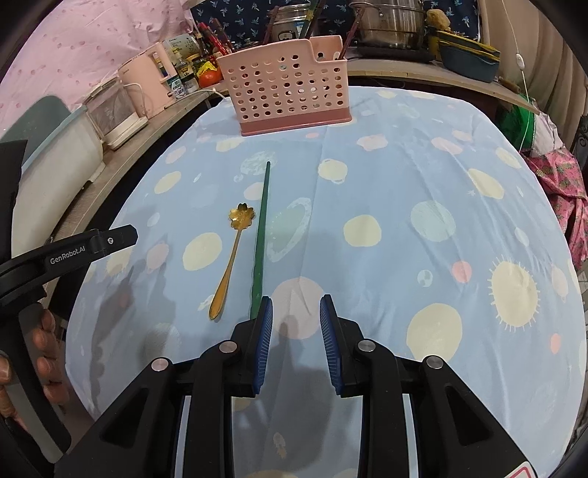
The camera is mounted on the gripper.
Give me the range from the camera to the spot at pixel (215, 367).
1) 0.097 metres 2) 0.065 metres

2)

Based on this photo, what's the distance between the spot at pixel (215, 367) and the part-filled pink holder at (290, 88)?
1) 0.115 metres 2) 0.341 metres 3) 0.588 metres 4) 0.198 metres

2)

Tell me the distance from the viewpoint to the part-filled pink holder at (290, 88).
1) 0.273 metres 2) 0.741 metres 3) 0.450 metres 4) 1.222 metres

1)

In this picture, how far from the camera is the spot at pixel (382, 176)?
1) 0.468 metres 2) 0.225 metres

2)

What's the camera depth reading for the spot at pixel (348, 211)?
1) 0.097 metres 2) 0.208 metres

2)

